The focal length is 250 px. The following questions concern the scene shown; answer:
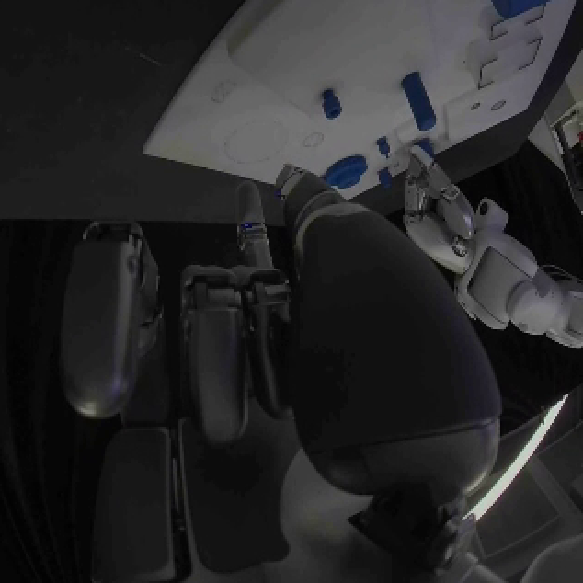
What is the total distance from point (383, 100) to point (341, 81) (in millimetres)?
54

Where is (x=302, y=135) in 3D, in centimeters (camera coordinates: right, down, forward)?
(1.0, -12.3, 22.1)

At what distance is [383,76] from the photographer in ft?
0.475

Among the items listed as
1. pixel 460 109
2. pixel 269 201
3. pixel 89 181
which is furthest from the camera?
pixel 269 201

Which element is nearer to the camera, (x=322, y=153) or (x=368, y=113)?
(x=368, y=113)

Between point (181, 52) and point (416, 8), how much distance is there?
145 millimetres

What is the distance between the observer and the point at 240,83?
0.140m

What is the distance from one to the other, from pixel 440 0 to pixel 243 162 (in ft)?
0.697

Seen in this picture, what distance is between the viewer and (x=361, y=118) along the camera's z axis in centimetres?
20.2

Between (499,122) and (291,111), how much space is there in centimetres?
36.0

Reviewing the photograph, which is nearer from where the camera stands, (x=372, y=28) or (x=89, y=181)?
(x=372, y=28)

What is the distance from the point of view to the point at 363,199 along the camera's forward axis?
50.0 centimetres

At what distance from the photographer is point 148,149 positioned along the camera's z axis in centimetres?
17.2

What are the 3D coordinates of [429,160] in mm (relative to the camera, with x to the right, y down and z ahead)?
(190, -139, 282)

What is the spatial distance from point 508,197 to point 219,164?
1460 millimetres

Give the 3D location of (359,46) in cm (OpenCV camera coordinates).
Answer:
(4.2, -12.0, 11.6)

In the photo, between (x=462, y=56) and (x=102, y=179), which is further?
(x=102, y=179)

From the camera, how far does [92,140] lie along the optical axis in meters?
0.142

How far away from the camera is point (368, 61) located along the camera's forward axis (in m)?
0.129

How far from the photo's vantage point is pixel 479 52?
0.126 metres

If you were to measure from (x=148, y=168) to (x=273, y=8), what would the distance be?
0.175 m

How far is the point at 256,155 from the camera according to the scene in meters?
0.233

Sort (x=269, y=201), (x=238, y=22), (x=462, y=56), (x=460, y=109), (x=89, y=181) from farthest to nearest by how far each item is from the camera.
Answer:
1. (x=269, y=201)
2. (x=460, y=109)
3. (x=89, y=181)
4. (x=462, y=56)
5. (x=238, y=22)
